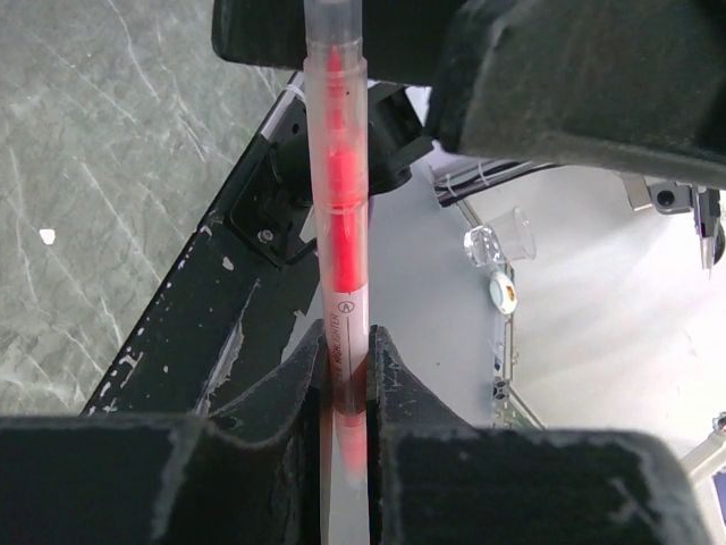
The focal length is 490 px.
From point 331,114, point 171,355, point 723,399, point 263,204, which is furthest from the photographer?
point 723,399

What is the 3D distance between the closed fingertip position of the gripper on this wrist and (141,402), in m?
0.22

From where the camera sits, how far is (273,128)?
1.615 ft

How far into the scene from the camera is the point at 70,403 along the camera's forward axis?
0.28 metres

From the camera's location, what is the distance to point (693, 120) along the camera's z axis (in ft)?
0.25

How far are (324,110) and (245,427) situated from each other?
2.07 inches

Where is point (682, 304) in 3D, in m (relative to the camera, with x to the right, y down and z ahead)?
(0.809, 0.082, 1.210)

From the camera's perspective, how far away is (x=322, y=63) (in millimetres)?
79

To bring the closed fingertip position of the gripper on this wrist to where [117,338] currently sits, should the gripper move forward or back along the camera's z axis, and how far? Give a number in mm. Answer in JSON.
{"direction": "forward", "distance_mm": 161}

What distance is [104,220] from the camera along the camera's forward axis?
1.069 ft

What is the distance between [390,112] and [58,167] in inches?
9.24

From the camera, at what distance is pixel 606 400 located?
1641 millimetres

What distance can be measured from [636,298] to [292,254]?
106.8cm

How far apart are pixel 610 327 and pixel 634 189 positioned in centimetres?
68.9

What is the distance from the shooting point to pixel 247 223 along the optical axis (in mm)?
419

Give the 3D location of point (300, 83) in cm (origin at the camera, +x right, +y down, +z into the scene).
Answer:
(-7.1, -21.4, 55.7)

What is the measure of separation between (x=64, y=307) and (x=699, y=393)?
5.885 feet

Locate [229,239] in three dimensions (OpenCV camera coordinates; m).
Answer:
(-0.110, -0.028, 0.407)

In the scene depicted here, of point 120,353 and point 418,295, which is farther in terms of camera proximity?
point 418,295

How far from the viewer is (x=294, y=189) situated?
0.46m

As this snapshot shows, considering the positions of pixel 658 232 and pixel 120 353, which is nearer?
pixel 120 353

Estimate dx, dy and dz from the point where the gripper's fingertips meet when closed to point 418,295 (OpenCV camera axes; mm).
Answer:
(73, 12, 482)

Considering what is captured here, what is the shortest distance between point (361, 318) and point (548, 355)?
1.51 meters

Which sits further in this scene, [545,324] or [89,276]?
[545,324]

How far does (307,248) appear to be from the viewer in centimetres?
46.0

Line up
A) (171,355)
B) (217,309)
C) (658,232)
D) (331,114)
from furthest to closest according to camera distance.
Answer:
(658,232) → (217,309) → (171,355) → (331,114)

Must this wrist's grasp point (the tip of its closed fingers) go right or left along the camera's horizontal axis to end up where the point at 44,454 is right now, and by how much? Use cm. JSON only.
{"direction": "left", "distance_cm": 1.9}
